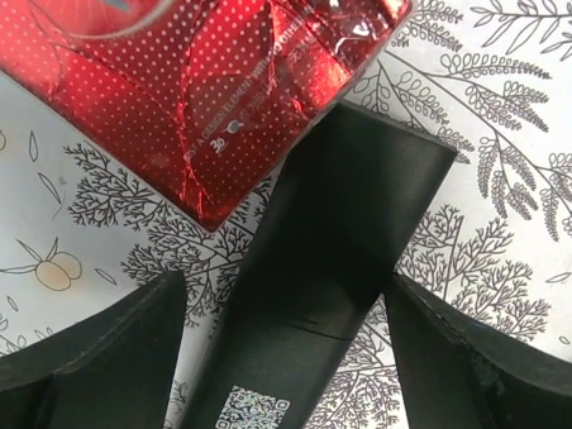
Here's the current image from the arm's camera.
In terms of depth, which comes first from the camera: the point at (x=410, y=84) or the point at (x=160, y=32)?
point at (x=160, y=32)
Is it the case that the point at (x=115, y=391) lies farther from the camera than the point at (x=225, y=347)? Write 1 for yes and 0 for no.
0
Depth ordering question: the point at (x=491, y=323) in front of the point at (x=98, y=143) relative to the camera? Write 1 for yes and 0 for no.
0
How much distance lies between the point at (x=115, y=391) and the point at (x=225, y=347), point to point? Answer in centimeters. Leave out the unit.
6.1
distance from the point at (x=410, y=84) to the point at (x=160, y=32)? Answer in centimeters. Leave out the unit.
6.8
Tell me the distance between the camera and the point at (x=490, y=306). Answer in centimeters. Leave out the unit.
15.5
